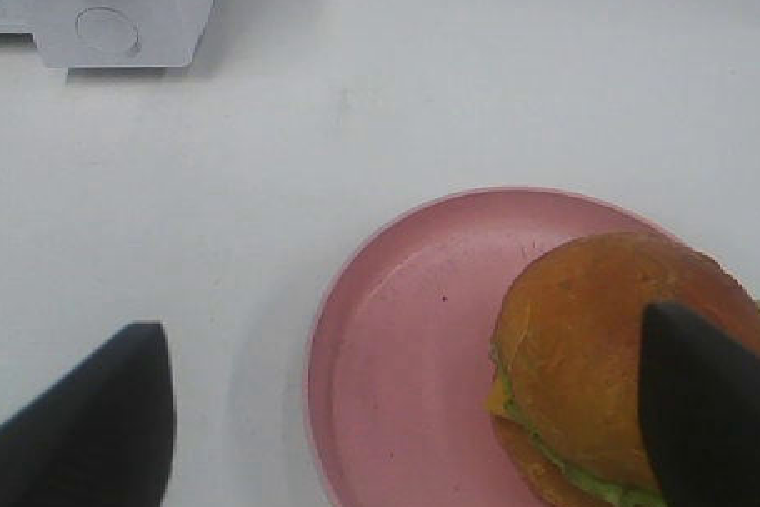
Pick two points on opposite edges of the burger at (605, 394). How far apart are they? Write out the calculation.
Physical size ≈ 11.6 cm
Edge pixels: (535, 492), (704, 256)
Size in pixels = √((704 - 535)² + (492 - 256)²) = 290 px
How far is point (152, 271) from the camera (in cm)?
43.7
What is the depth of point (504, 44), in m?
0.57
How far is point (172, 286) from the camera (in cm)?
43.1
